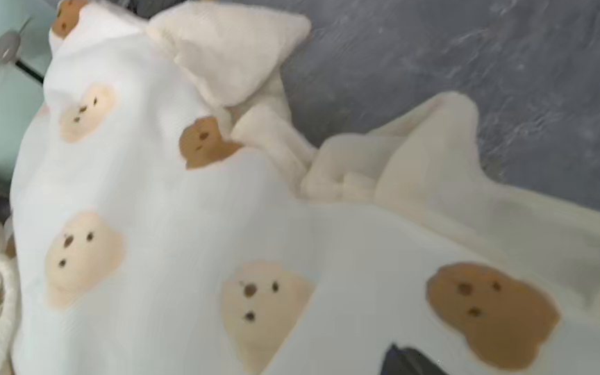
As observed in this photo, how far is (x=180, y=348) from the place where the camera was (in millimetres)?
167

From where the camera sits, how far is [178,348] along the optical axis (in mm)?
167

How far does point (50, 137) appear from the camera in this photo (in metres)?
0.235

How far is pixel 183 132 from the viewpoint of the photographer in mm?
216

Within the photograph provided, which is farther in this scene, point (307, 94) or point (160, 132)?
point (307, 94)

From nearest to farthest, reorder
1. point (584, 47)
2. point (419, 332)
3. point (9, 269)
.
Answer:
1. point (419, 332)
2. point (9, 269)
3. point (584, 47)

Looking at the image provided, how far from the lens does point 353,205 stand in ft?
0.659

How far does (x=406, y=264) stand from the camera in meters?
0.180

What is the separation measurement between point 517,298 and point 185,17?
18.7cm

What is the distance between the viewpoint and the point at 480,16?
30.9 centimetres

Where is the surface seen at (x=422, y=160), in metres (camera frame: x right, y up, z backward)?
(0.049, 0.013, -0.226)

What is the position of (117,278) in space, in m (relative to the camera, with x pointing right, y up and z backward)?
(-0.073, -0.034, -0.181)

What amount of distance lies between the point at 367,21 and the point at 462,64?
72 millimetres

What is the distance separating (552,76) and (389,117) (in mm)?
78

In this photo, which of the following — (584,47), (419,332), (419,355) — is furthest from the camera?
(584,47)

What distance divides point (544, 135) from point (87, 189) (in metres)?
0.223

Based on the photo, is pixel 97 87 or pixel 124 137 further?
pixel 97 87

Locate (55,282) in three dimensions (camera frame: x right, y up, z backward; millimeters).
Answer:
(-104, -39, -187)

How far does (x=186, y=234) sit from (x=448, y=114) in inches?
5.58

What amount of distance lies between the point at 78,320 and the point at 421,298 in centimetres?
12.4

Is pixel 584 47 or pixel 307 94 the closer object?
pixel 584 47

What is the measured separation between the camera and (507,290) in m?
0.171

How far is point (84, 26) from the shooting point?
254 millimetres
